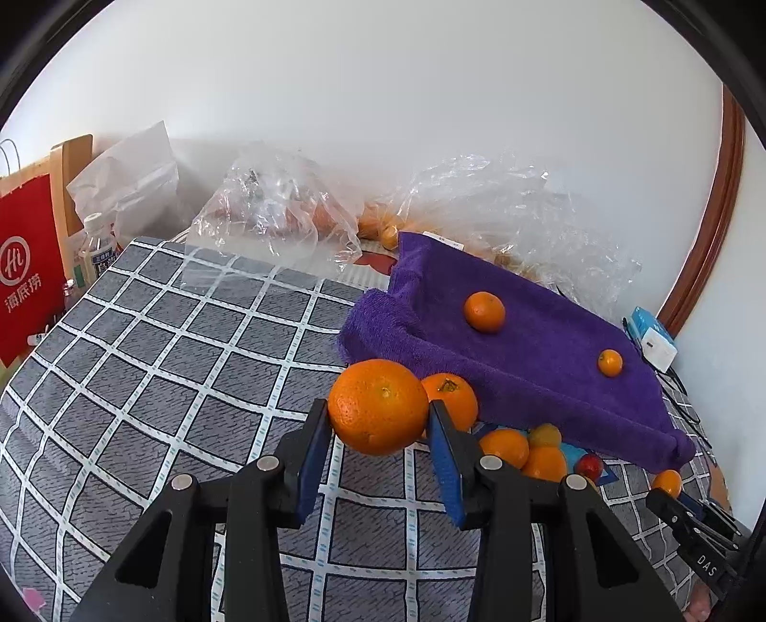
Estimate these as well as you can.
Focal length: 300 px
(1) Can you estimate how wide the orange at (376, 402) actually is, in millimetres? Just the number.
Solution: 38
